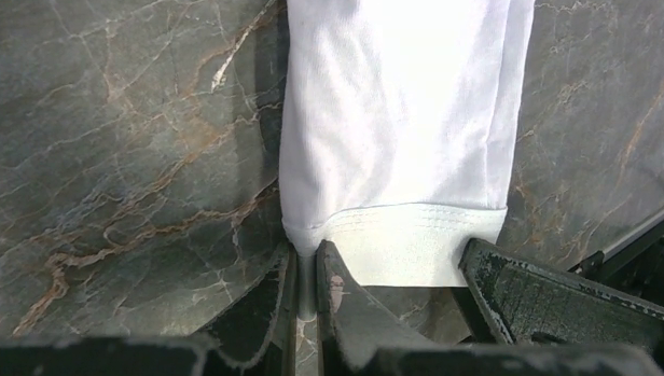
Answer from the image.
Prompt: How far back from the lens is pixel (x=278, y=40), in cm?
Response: 12.7 cm.

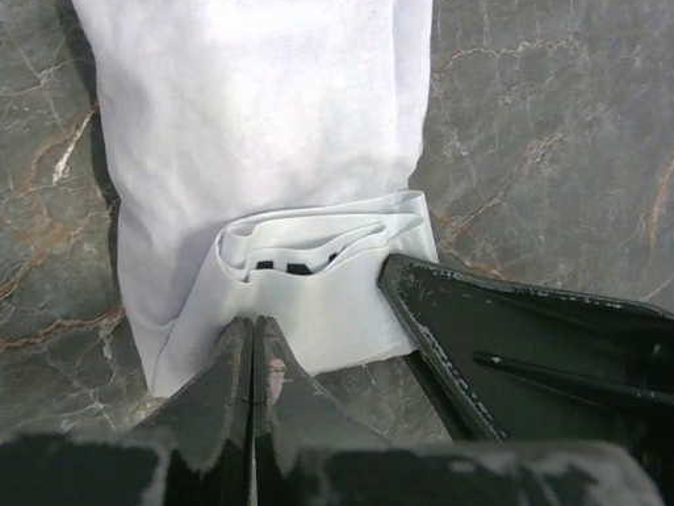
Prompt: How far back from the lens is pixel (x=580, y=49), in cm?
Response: 25.4 cm.

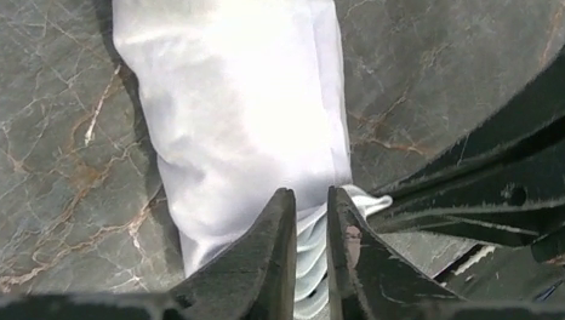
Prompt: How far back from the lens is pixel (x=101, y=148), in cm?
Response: 20.9 cm.

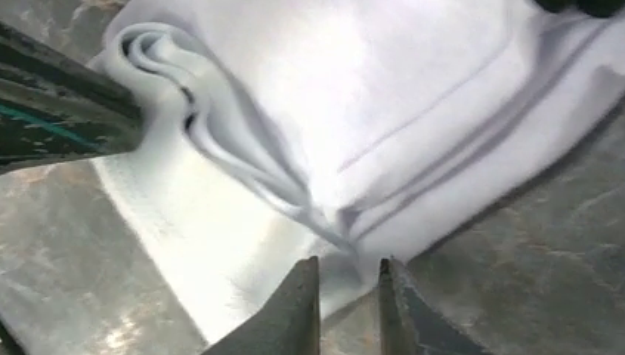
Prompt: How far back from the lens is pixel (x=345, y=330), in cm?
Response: 16.8 cm.

